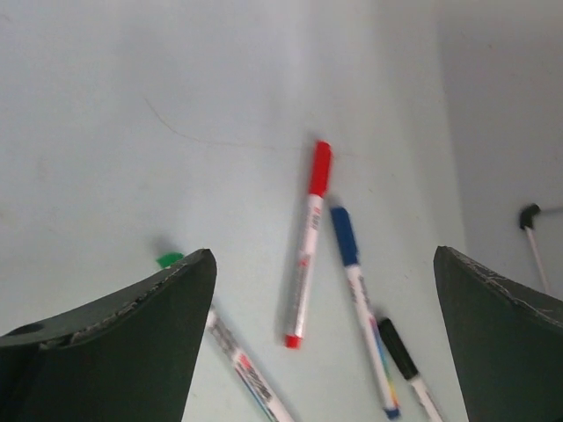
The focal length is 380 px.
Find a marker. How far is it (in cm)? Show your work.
Pixel: (321, 157)
Opposite edges: (291, 347), (324, 141)
Span in pixels = √((324 − 291)² + (347 − 141)²) = 209 px
Real span ≈ 14.4 cm
Distance from the camera = focal length × real span / span in pixels = 380 × 14.4 / 209 = 26.2 cm
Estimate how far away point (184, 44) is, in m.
0.27
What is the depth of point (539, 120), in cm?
36.7
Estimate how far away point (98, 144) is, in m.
0.23
